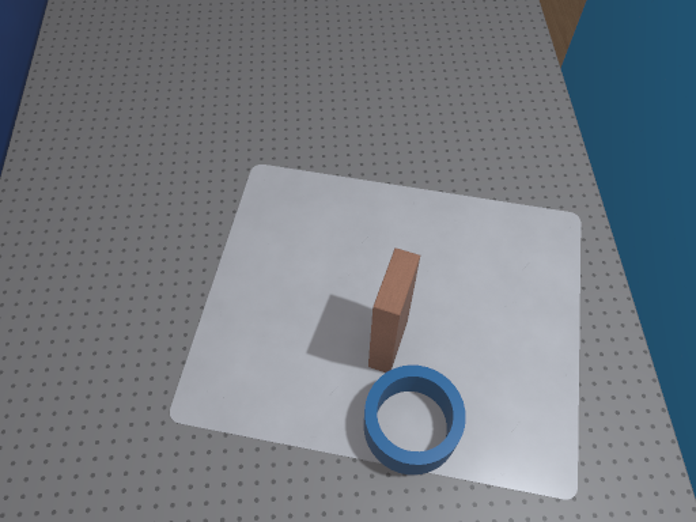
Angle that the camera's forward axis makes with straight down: 30°
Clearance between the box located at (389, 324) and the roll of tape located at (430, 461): 0.010 meters
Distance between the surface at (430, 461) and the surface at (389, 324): 0.140 meters
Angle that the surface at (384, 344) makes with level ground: 90°
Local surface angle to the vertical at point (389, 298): 90°
